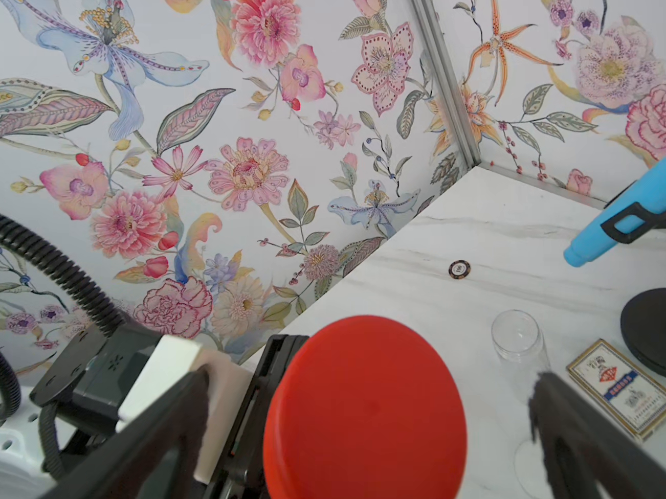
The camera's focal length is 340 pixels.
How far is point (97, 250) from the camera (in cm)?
59.8
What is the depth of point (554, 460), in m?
0.087
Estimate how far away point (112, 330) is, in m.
0.159
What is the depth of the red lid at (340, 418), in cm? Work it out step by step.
Real size ~ 6.3 cm
Edge pixels: (267, 418), (464, 418)
Apparent size = 464 - 267 = 197 px
Depth = focal length * real size / apparent size = 340 * 6.3 / 197 = 10.9 cm
